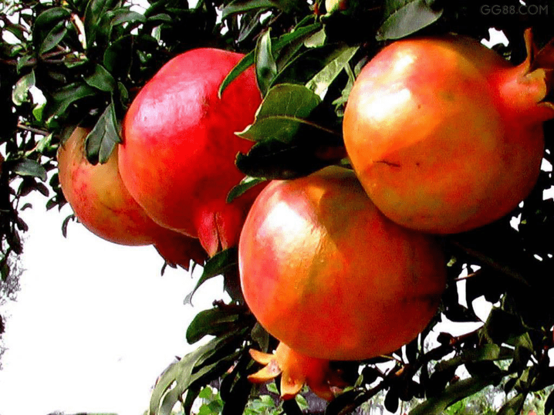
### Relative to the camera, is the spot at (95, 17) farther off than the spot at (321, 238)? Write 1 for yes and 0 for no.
1

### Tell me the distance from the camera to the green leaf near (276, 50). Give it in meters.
Maybe 0.524 m.

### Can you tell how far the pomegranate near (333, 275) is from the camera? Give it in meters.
Close to 0.459 m.

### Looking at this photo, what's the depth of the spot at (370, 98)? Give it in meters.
0.442 m from the camera.

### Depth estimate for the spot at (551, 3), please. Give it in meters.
0.466 m, roughly.

